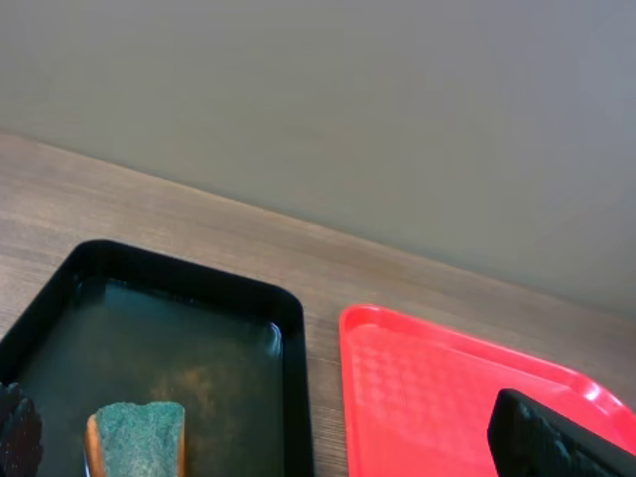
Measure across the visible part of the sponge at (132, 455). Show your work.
True size: about 4.8 cm
Edge pixels: (89, 457), (183, 453)
Apparent size = sqrt((183 - 89)^2 + (457 - 453)^2) = 94 px
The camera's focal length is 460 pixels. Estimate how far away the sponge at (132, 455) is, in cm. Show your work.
Depth = focal length * true size / apparent size = 460 * 4.8 / 94 = 23.5 cm
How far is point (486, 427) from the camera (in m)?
0.375
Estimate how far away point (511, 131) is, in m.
0.568
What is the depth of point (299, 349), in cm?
34.1
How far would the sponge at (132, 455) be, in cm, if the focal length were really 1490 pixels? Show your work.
Depth = focal length * true size / apparent size = 1490 * 4.8 / 94 = 76.1 cm
